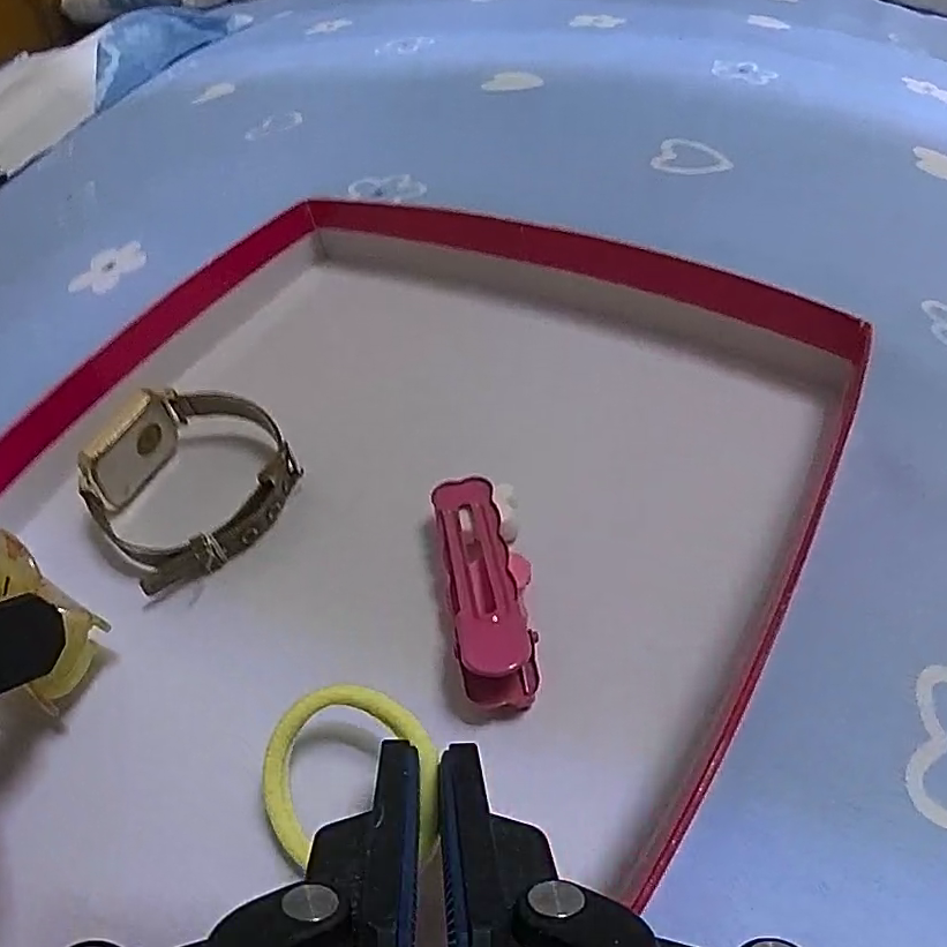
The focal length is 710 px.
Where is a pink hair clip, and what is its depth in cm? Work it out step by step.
Position in the image: (496, 643)
Edge pixels: (447, 600), (522, 589)
Span in the image = sqrt((522 - 447)^2 + (600 - 589)^2) = 76 px
Real span: about 1.6 cm
Depth = focal length * real span / span in the image = 710 * 1.6 / 76 = 14.9 cm
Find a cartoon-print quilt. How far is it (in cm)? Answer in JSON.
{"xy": [746, 127], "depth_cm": 27.3}
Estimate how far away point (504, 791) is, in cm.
13.5
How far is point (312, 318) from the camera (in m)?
0.240
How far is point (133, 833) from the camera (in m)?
0.143
